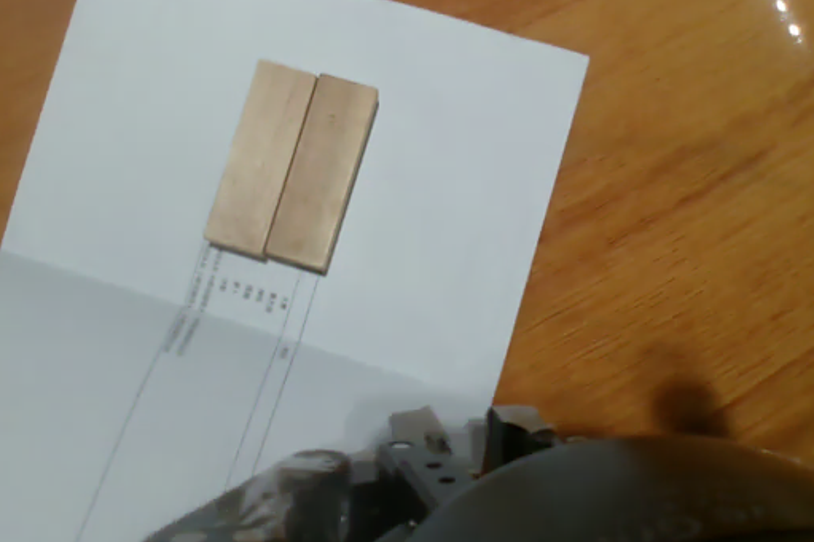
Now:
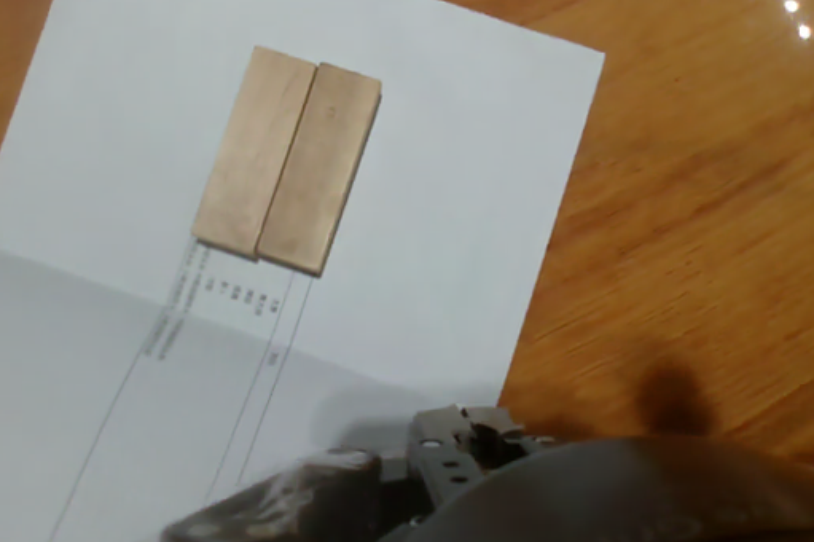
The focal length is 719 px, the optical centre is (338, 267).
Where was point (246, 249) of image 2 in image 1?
[255, 250]
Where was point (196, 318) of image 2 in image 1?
[211, 316]
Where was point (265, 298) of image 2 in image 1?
[275, 296]
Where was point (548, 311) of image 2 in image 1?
[542, 300]
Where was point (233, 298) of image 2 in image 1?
[245, 297]
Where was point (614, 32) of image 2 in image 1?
[598, 36]
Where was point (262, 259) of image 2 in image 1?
[270, 259]
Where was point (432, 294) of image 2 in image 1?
[432, 287]
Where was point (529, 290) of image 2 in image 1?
[524, 281]
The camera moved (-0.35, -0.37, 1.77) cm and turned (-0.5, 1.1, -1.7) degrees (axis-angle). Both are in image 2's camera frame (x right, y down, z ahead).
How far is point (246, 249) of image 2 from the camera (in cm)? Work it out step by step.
Match in image 1: (255, 250)
Lens distortion: small
Corrected for the turn = (255, 250) rotated by (0.5, -1.1, 1.7) degrees = (242, 241)
Parallax in y = 241 - 249 = -8 px, too small to triangulate
Depth ~ 26.4 cm
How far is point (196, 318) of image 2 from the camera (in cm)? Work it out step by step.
Match in image 1: (211, 316)
Lens distortion: small
Corrected for the turn = (211, 316) rotated by (0.5, -1.1, 1.7) degrees = (195, 306)
Parallax in y = 306 - 318 = -12 px
Pixels from centre = 306 - 267 = 39 px
Depth = (focal length * move down - pixels from centre * move ahead) / parallax = (719 * (-0.37) - 39 * 1.77) / (-12) = (-266.03 - 69.03) / (-12) = -335.06 / (-12) = 27.9 cm
